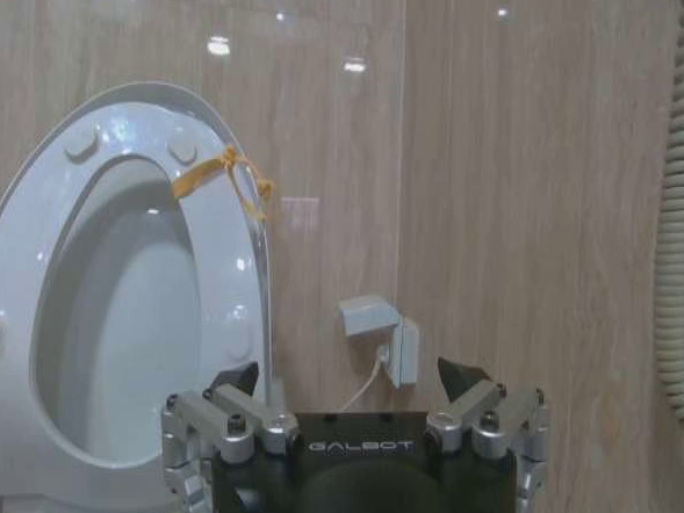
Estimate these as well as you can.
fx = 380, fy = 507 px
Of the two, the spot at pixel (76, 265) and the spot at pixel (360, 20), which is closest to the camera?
spot at pixel (76, 265)
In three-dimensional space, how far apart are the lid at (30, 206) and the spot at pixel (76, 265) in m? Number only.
0.076
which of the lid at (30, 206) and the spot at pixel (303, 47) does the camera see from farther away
spot at pixel (303, 47)
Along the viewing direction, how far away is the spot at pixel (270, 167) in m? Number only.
0.849
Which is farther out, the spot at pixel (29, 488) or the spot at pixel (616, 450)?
spot at pixel (29, 488)
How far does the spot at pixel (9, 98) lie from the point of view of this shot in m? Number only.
0.744
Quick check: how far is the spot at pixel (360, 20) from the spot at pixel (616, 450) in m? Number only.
0.805
